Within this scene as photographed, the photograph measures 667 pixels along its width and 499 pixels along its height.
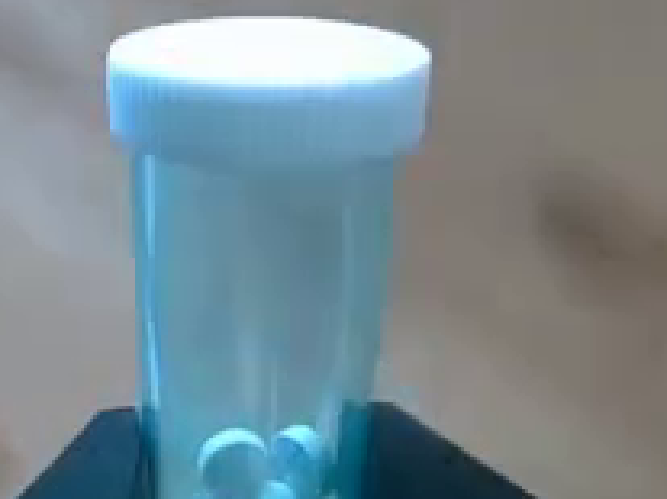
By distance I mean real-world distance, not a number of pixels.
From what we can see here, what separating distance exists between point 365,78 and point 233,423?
3.3 centimetres

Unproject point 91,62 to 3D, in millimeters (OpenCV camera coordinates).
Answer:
(-67, -51, 282)

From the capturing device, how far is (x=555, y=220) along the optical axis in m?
0.230

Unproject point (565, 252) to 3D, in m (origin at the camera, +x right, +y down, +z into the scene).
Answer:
(0.047, 0.001, 0.228)

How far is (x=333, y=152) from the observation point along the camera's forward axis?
8.6cm

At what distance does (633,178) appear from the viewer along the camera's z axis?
0.227 meters

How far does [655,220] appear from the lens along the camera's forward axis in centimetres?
22.3

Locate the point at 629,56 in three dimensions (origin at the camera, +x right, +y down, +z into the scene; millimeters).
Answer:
(60, -40, 233)

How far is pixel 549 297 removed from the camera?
227 millimetres

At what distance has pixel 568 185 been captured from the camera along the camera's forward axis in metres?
0.231

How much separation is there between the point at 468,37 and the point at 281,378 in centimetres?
16.7

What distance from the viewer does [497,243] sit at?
9.17 inches

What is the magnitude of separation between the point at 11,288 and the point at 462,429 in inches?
4.98

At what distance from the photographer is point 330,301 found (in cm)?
9.3

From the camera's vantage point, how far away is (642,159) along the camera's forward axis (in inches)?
8.94

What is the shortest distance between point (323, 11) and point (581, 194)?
78mm

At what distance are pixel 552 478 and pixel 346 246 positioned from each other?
0.460 feet
